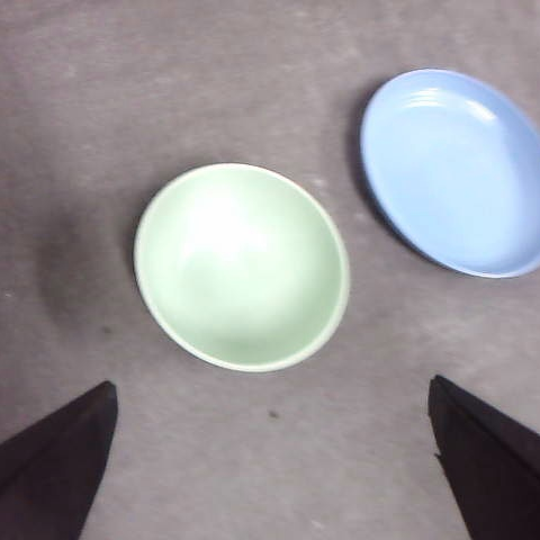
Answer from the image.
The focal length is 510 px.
how much left or right till im lined up with the green bowl at 242,267
Measure in m. Use a full sentence. For the fingers to line up with the green bowl at 242,267, the hand should shift 0.024 m left.
how much left or right till im lined up with the blue plate at 462,173
Measure in m. Use a full sentence. For the fingers to line up with the blue plate at 462,173, the hand should shift 0.170 m right.
Along the gripper's forward direction, how far do the fingertips have left to the green bowl at 242,267? Measure in m. Use a full sentence. The gripper's remaining advance to be level with the green bowl at 242,267 is 0.237 m.
Would the gripper still be short of the blue plate at 462,173 after advancing 0.54 m in the direction it points? Yes or no? No
